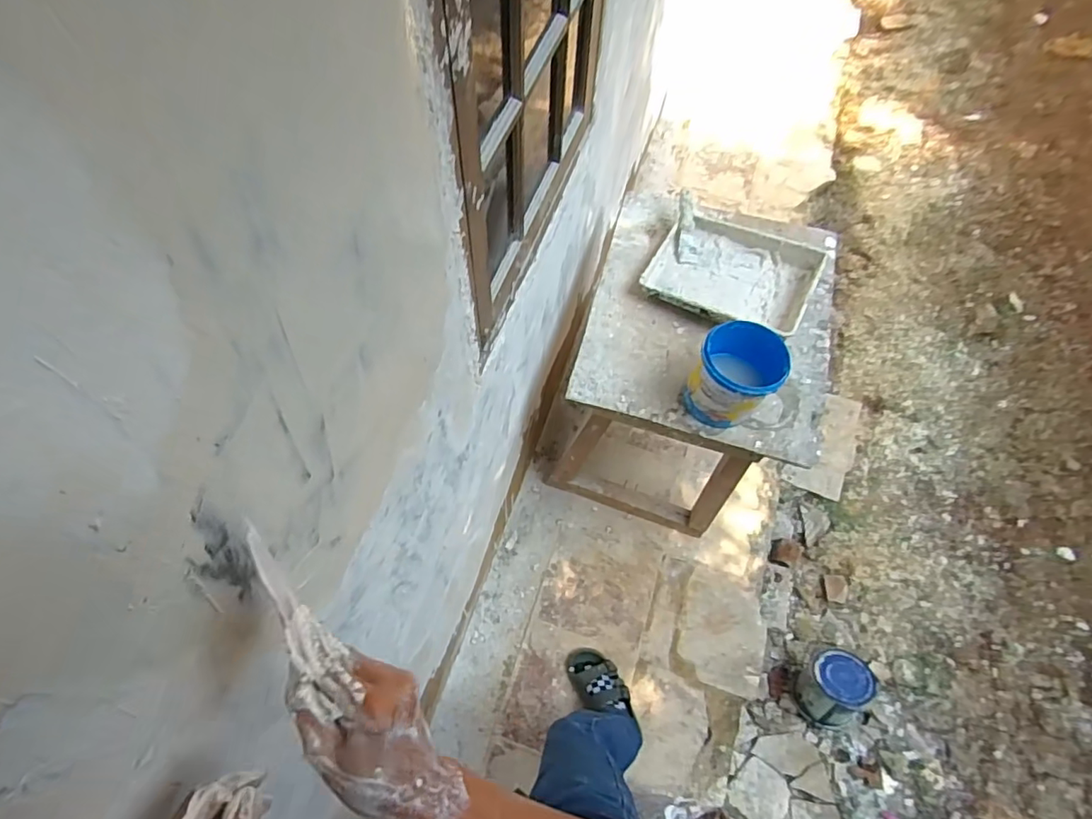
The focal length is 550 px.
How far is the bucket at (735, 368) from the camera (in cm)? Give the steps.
Edges: (757, 323), (714, 428)
Physical span ≈ 23.1 cm
Span in pixels = √((757 − 714)² + (428 − 323)²) = 113 px
Depth = focal length × physical span ÷ span in pixels = 550 × 23.1 ÷ 113 = 112.4 cm
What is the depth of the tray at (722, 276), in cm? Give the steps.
Edges: (651, 255), (810, 296)
Physical span ≈ 38.5 cm
Span in pixels = √((810 − 651)² + (296 − 255)²) = 164 px
Depth = focal length × physical span ÷ span in pixels = 550 × 38.5 ÷ 164 = 129.1 cm
